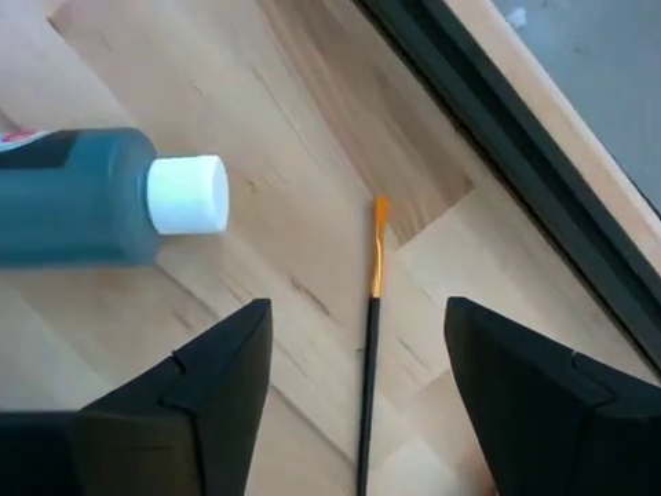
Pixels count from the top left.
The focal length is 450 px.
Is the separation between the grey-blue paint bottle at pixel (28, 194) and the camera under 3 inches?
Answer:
No
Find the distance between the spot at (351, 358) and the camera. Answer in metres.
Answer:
0.196 metres
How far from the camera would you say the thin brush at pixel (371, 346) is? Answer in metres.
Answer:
0.194 metres
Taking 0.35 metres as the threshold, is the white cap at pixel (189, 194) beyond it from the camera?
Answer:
No
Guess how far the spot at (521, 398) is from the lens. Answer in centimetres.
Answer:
7.6 centimetres
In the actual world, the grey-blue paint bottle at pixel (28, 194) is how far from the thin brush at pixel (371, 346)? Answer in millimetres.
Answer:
139 millimetres
